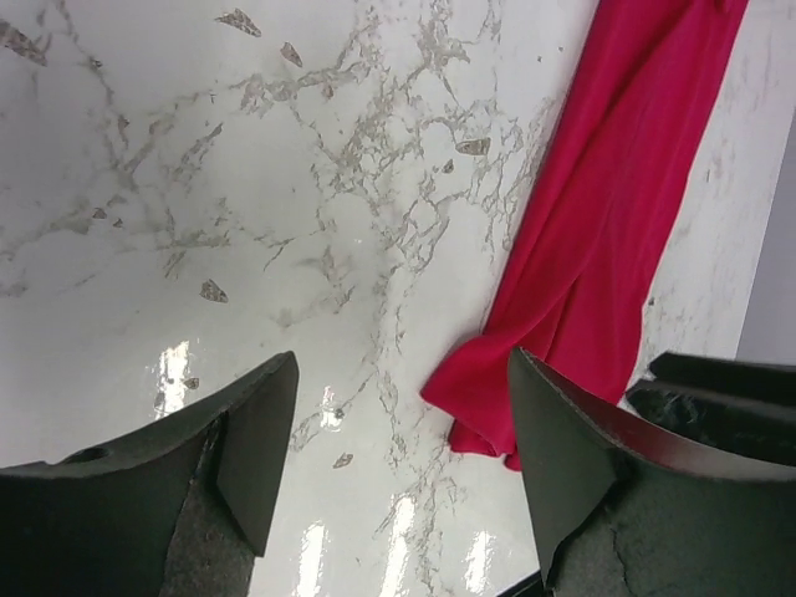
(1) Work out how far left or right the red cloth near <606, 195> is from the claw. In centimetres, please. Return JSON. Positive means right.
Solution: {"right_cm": 13.2}
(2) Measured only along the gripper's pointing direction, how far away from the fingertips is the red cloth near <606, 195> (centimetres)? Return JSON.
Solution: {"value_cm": 17.1}
